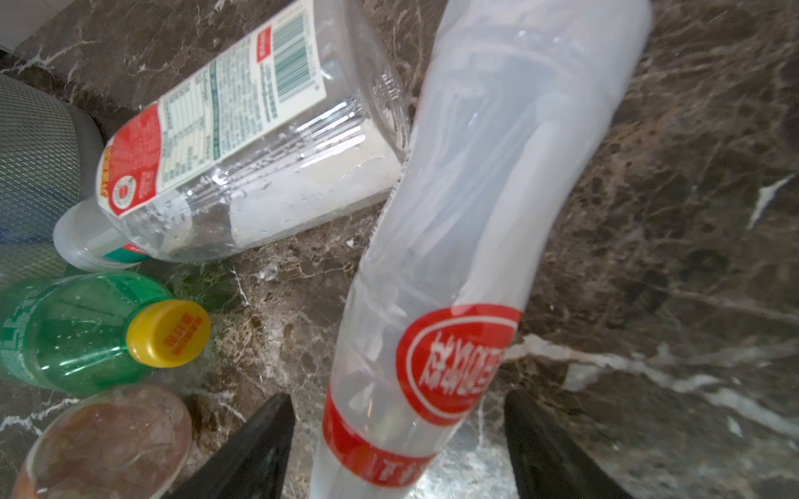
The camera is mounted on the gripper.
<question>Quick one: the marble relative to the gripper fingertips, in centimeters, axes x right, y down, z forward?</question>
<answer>[8.6, -1.8, 0.0]</answer>
